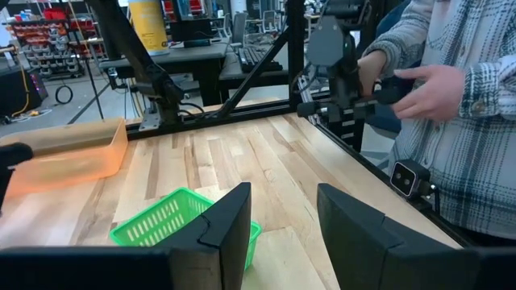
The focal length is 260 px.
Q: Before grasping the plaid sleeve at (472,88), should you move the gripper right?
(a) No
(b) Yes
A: b
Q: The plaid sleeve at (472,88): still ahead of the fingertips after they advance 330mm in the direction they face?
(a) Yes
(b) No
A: b
